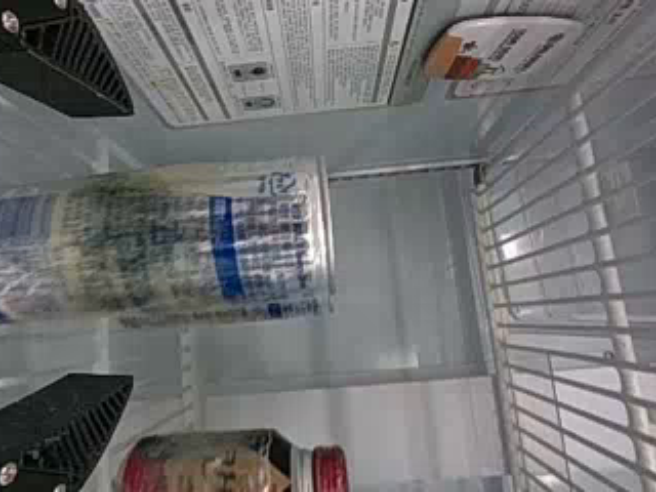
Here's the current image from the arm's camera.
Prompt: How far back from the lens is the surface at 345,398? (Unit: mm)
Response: 399 mm

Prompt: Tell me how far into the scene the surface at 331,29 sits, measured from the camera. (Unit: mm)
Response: 206 mm

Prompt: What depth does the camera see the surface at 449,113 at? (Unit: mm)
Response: 309 mm

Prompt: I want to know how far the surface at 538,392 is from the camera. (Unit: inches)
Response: 13.6 in

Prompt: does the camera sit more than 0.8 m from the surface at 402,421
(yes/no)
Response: No

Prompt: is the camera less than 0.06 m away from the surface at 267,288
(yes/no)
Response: No

